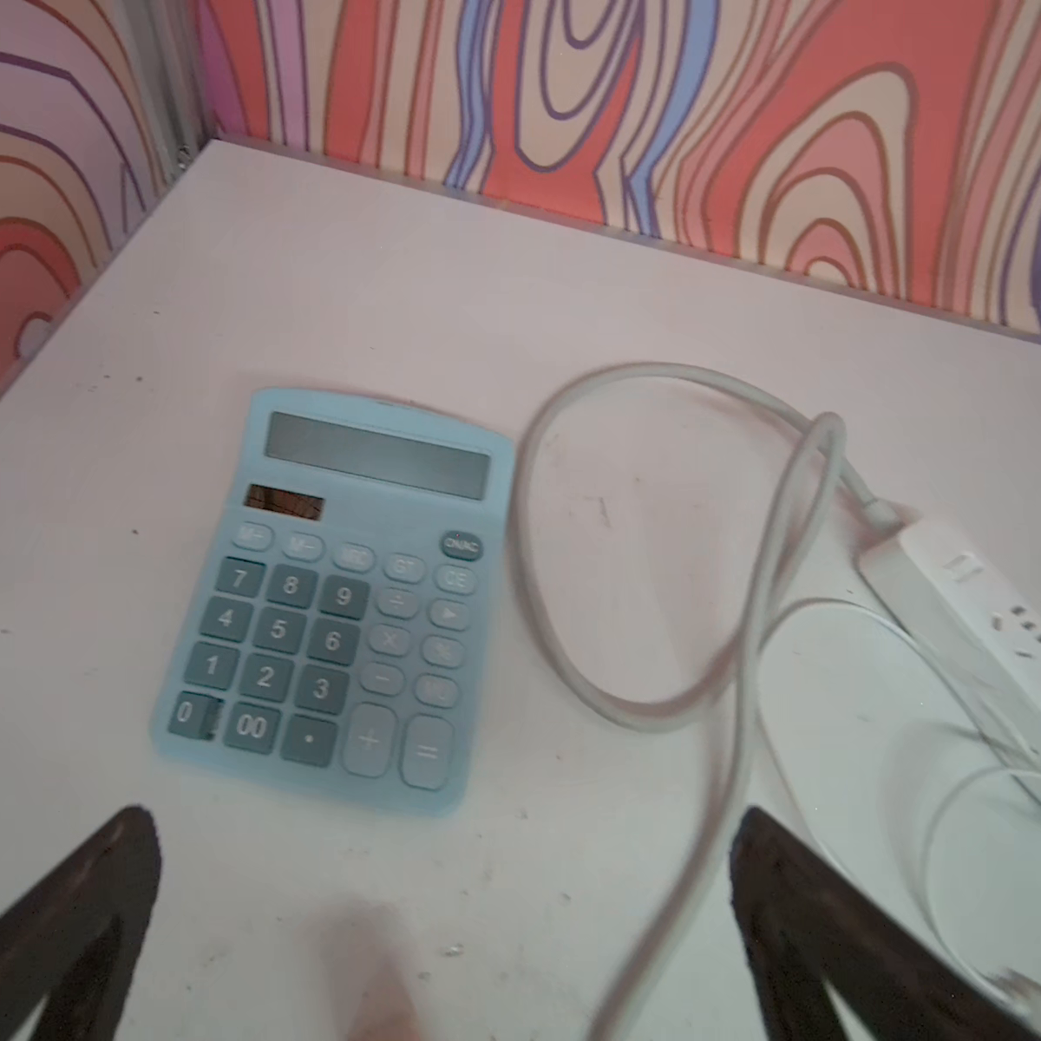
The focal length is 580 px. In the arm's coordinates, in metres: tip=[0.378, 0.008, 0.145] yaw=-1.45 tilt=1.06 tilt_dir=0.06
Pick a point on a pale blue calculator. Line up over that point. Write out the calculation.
Pale blue calculator: pixel (337, 595)
Going straight down, the gripper lands at: (394, 886)
Gap right in the image ≈ -0.027 m
Gap up in the image ≈ 0.092 m
Image right, in the arm's axes = (cos(yaw), sin(yaw)) = (cos(-1.45), sin(-1.45)) = (0.121, -0.993)
Image up, in the arm's axes = (-sin(yaw), cos(yaw)) = (0.993, 0.121)
Move = gap right × image right + gap up × image up = -0.027 × (0.121, -0.993) + 0.092 × (0.993, 0.121) = (0.088, 0.038) m
Goal = tip + move = (0.378, 0.008) + (0.088, 0.038) = (0.466, 0.046) m
Length of the move = √(0.088² + 0.038²) = 0.096 m
Lined up already (within 0.02 m)? 0.096 ≥ 0.02, so no
